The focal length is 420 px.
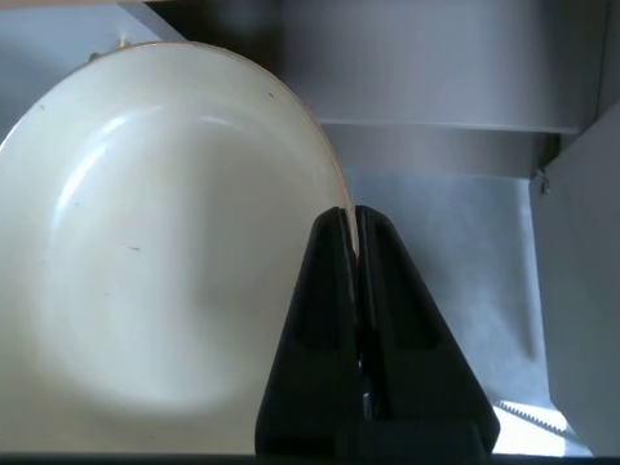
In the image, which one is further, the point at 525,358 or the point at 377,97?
the point at 525,358

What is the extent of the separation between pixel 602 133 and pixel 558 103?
2.94 inches

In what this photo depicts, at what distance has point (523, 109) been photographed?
1.671 feet

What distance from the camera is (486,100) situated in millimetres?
523

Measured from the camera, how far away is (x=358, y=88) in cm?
57.1

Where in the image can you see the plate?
[154, 246]

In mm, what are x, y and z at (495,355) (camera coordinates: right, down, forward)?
(388, 259, 877)

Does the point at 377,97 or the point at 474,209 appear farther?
the point at 474,209

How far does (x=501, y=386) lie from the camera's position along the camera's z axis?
2.847 ft

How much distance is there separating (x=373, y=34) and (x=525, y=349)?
2.252ft

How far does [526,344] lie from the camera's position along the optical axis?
860 mm

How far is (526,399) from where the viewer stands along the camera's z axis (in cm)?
85.2

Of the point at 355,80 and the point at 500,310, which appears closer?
the point at 355,80

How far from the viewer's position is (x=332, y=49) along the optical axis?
58.5cm

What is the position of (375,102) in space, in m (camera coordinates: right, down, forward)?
(0.087, -0.174, 0.564)

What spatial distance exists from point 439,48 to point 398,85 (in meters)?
0.07

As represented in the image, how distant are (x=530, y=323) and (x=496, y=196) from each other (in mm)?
273

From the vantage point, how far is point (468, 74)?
1.741 ft
